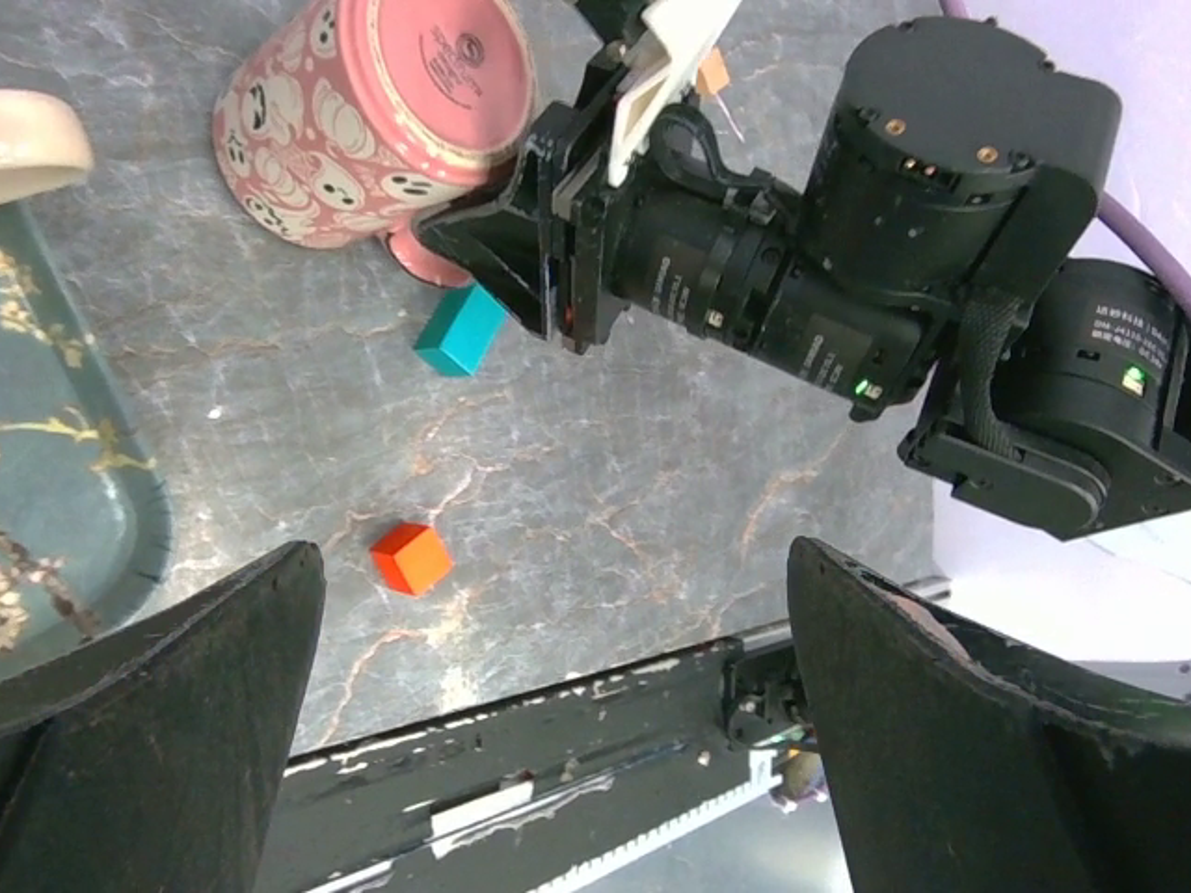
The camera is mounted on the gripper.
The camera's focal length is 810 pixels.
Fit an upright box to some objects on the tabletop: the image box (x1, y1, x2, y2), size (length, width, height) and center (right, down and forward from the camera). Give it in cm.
- orange cube: [370, 523, 452, 595], [2.9, 2.9, 2.4], [-9.4, 5.5, 39.5] cm

